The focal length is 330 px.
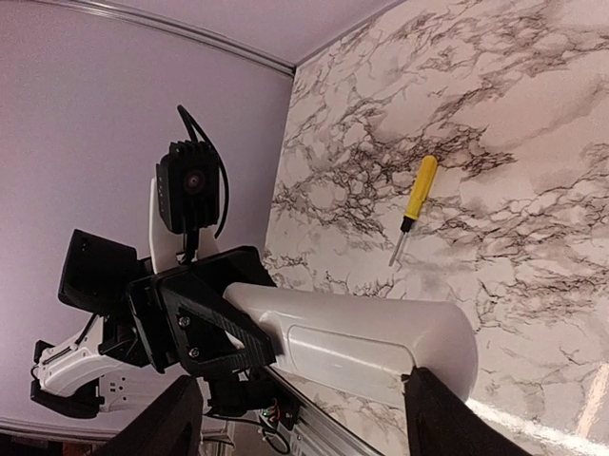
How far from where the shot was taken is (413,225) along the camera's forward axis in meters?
0.40

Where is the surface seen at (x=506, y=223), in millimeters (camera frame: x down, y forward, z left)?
(-1, 289, -214)

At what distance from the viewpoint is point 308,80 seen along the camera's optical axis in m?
0.70

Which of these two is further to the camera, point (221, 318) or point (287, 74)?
point (287, 74)

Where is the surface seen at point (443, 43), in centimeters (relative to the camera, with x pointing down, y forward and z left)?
(-25.7, 38.3, -20.8)

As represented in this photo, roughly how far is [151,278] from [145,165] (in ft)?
1.86

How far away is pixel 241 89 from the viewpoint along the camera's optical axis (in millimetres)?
787

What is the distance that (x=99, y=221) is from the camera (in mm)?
626

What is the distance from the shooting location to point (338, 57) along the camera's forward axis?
616mm

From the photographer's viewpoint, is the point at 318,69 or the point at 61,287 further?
the point at 318,69

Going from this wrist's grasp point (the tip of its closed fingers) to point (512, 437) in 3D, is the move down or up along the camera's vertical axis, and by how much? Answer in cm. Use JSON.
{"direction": "down", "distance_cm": 15.7}

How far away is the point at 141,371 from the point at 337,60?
69.4 cm

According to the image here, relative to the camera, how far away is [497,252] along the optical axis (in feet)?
0.96

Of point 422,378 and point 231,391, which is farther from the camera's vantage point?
point 231,391

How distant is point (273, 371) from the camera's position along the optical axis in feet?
2.03

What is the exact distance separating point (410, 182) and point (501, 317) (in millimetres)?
210

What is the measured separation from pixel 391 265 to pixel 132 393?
44.2 cm

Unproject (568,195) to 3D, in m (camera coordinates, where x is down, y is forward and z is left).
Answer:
(-0.028, 0.232, -0.253)

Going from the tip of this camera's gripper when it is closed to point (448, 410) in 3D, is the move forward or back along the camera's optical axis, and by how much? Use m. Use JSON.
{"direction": "back", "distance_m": 0.028}

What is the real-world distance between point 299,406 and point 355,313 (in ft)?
1.64

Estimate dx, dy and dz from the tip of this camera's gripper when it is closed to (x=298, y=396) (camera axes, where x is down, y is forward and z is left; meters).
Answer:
(0.257, 0.441, 0.000)

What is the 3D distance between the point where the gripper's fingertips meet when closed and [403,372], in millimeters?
33

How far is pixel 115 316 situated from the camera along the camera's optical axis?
0.846 feet

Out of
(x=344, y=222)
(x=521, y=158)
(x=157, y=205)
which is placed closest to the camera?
(x=157, y=205)

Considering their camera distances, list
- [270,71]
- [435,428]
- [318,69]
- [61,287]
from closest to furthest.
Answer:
1. [435,428]
2. [61,287]
3. [318,69]
4. [270,71]

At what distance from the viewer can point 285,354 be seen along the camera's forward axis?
0.14 metres

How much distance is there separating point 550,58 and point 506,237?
20.6 cm
